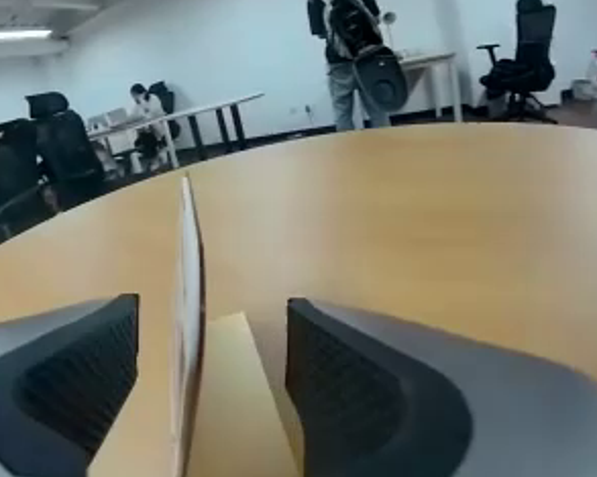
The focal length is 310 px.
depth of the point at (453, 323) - 20.5 centimetres
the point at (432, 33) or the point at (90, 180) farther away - the point at (432, 33)
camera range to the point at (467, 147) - 46.3 centimetres
